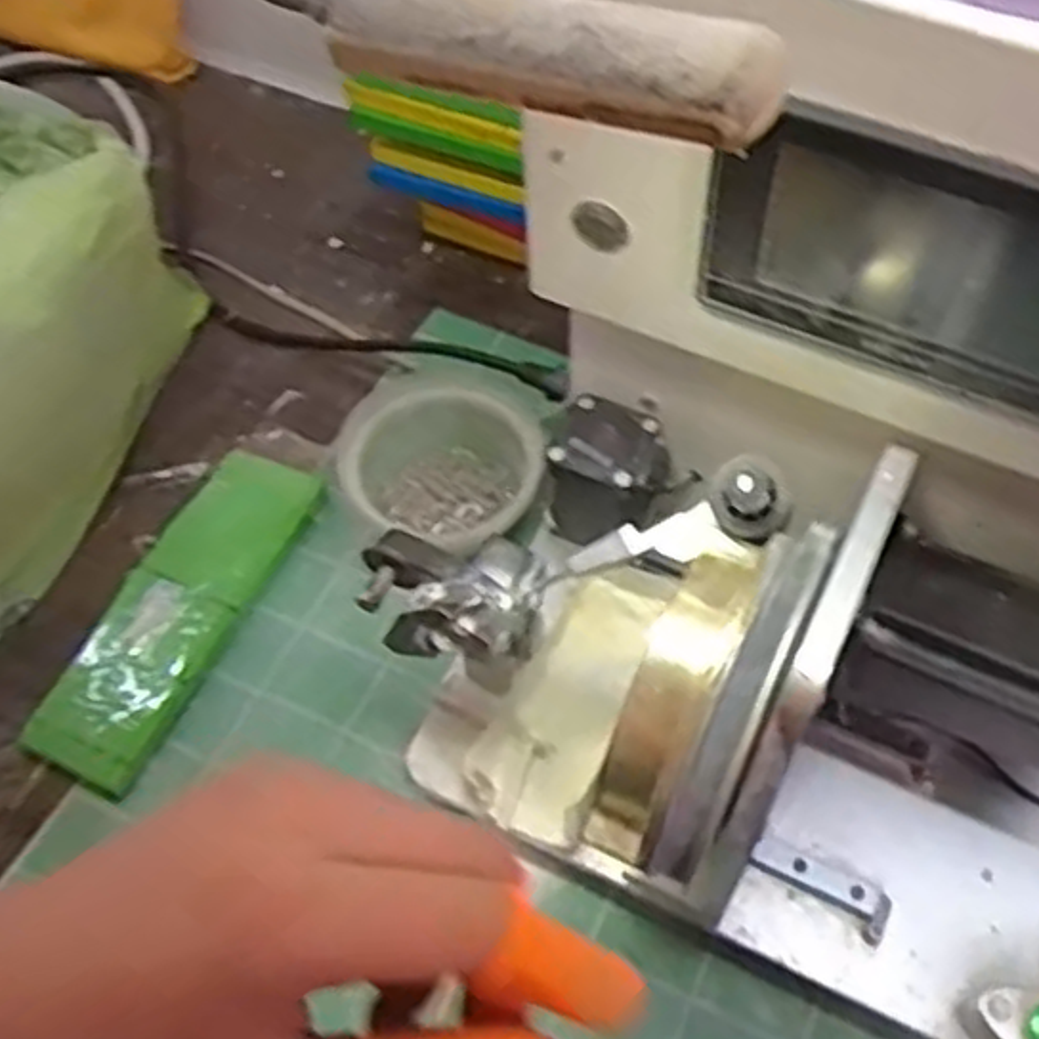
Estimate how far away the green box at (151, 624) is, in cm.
56.8
